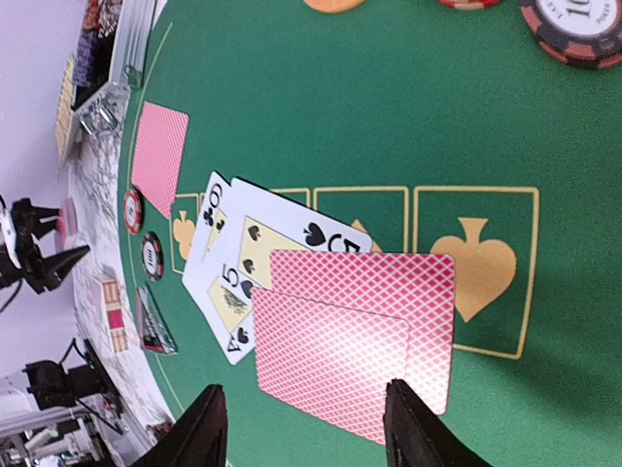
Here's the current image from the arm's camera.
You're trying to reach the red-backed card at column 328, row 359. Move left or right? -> right
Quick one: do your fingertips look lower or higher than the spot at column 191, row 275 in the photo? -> lower
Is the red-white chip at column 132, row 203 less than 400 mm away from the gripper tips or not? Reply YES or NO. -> YES
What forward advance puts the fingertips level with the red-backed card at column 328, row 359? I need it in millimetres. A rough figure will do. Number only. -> 42
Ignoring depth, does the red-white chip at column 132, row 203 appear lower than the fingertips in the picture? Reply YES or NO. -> NO
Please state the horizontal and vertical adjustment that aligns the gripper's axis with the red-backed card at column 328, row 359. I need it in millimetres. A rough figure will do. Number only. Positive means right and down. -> (11, 27)
